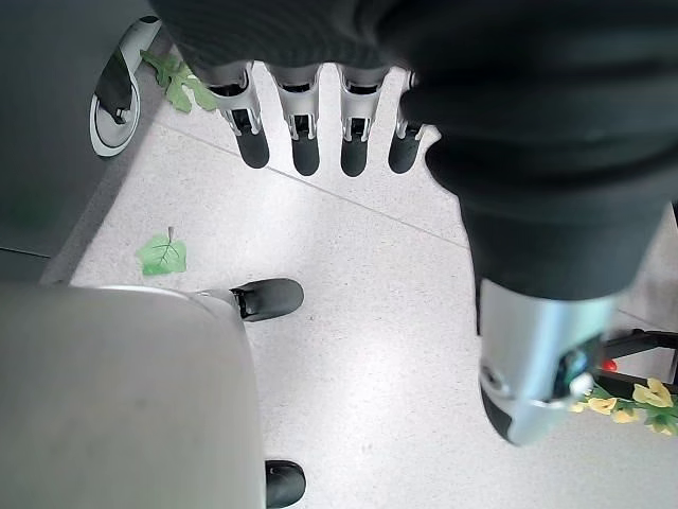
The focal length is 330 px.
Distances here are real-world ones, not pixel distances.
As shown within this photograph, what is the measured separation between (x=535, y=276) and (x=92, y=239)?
0.69 m

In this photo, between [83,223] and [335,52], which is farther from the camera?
[83,223]

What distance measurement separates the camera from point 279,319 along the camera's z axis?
61.0 cm

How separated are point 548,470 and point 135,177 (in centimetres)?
100.3

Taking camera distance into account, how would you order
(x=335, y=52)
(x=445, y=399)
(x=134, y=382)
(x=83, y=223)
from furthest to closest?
(x=445, y=399) > (x=83, y=223) > (x=134, y=382) > (x=335, y=52)

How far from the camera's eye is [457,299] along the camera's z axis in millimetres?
693

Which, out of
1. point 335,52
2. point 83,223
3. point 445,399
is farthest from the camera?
point 445,399

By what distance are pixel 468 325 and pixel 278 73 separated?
0.66 meters

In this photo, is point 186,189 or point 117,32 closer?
point 117,32

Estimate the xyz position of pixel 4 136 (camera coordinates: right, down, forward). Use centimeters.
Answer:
(-34.5, -13.8, 32.9)

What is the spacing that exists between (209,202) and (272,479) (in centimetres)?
49.7

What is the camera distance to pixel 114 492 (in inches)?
4.24

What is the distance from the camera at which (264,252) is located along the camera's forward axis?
0.62 m

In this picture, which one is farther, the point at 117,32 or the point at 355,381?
the point at 355,381

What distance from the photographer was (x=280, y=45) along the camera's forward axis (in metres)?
0.07

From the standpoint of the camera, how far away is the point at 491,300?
2.98 inches

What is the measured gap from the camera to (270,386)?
596 mm

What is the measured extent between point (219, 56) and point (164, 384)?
136 mm

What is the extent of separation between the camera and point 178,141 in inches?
23.93

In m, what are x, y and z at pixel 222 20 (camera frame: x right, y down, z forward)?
(-0.025, -0.050, 0.066)

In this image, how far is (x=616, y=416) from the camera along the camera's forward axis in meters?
0.55

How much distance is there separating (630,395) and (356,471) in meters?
0.48

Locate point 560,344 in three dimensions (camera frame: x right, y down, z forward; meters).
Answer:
(0.045, 0.015, 0.070)
